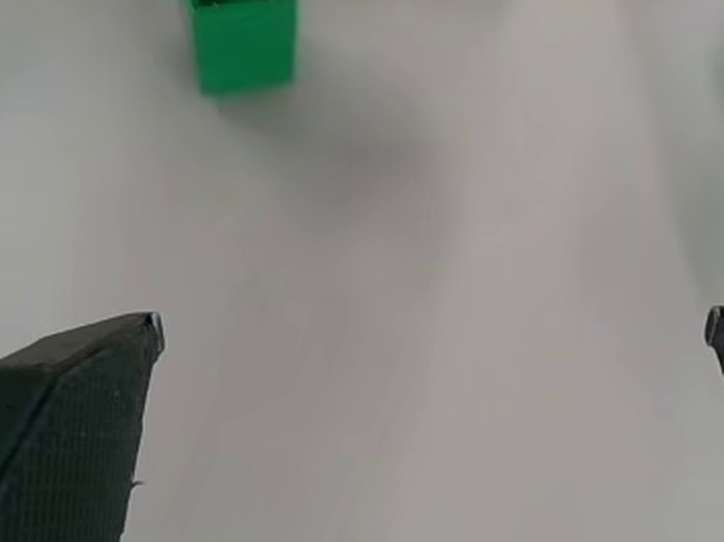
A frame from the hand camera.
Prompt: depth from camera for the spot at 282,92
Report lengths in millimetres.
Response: The spot at 282,92 lies at roughly 270 millimeters from the camera.

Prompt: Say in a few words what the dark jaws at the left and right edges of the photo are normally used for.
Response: Gripping and picking up objects

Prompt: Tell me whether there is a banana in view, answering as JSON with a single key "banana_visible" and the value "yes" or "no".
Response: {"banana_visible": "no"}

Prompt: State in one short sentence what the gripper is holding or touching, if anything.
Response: The gripper isn't holding anything; its jaws are open and apart.

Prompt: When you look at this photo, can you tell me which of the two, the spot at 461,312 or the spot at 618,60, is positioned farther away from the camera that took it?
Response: As for the spot at 461,312 and the spot at 618,60, the farther away is the spot at 618,60.

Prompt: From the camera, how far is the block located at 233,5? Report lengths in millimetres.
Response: From the lens, the block located at 233,5 is about 236 millimeters away.

